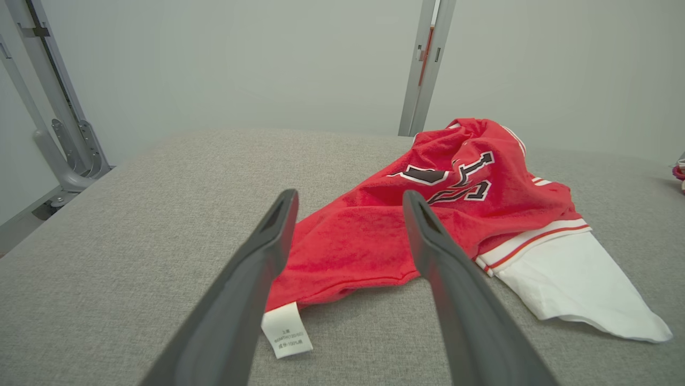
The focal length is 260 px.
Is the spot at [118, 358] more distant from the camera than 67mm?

yes

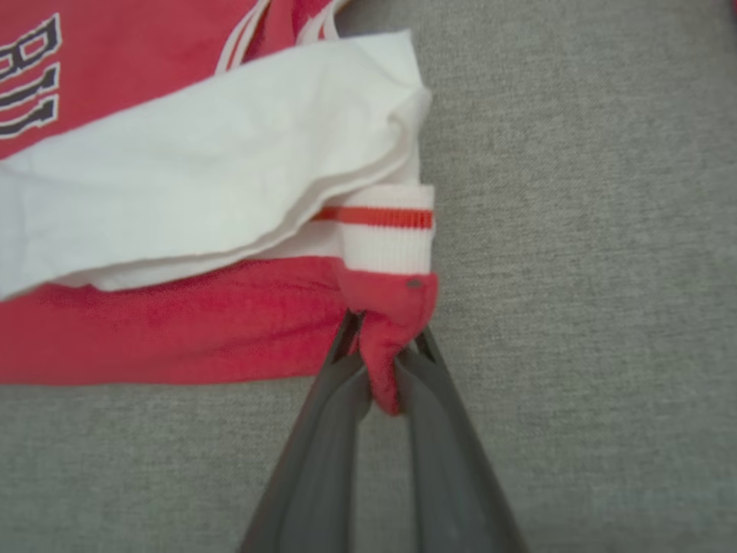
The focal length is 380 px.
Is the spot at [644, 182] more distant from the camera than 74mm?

yes

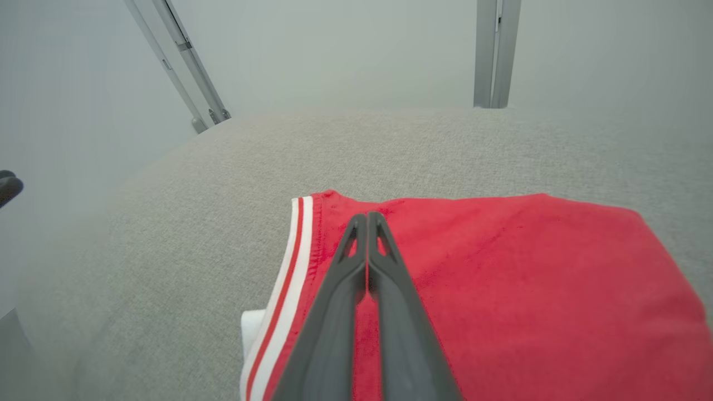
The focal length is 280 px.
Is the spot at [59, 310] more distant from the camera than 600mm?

no

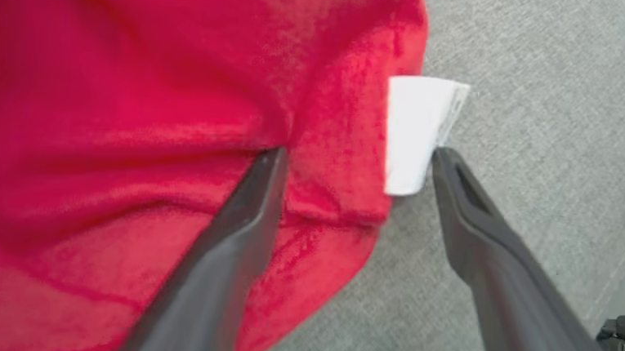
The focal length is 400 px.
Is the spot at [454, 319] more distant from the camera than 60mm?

yes

